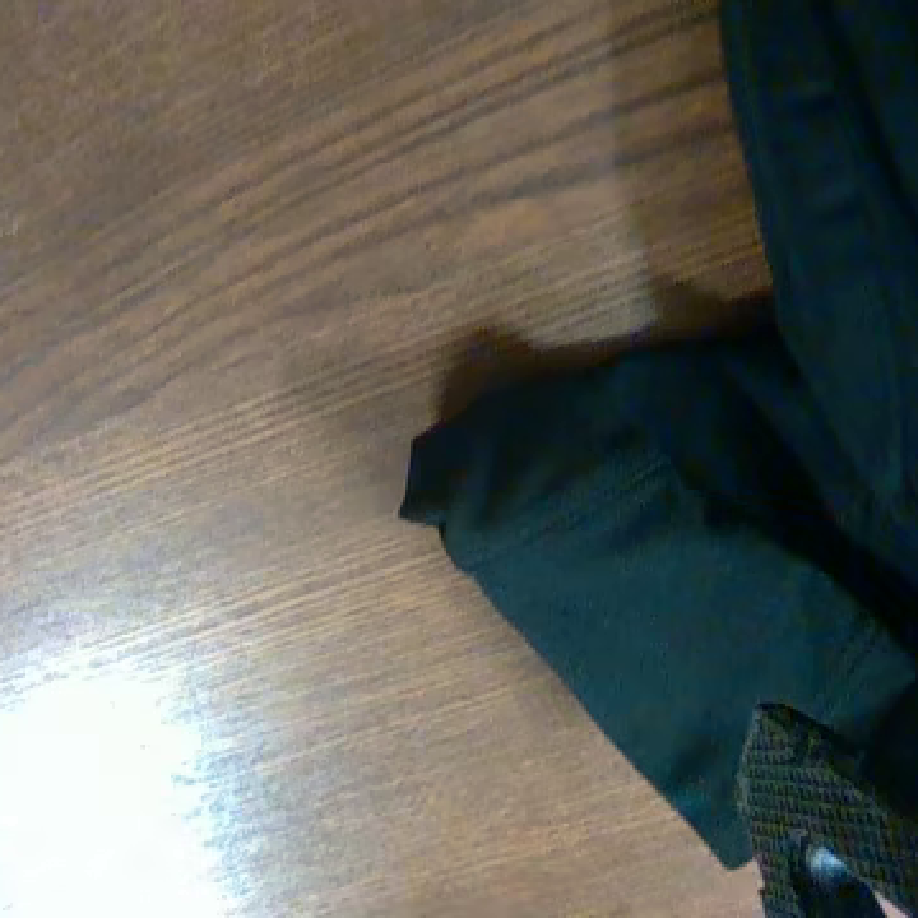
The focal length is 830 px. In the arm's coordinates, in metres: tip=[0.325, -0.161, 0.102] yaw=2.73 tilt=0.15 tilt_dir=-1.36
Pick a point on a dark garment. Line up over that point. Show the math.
Dark garment: at (817, 513)
Where the gripper would land: (383, 451)
Error right in the image ≈ 0.091 m
Error up in the image ≈ -0.002 m
Image right, in the arm's axes = (cos(yaw), sin(yaw)) = (cos(2.73), sin(2.73)) = (-0.916, 0.400)
Image up, in the arm's axes = (-sin(yaw), cos(yaw)) = (-0.400, -0.916)
Move = error right × image right + error up × image up = 0.091 × (-0.916, 0.400) + (-0.002) × (-0.400, -0.916) = (-0.083, 0.038) m
New position = tip + move = (0.325, -0.161) + (-0.083, 0.038) = (0.242, -0.123) m
Distance to move = √((-0.083)² + 0.038²) = 0.091 m
Lined up before moving (within 0.02 m)? 0.091 ≥ 0.02, so no
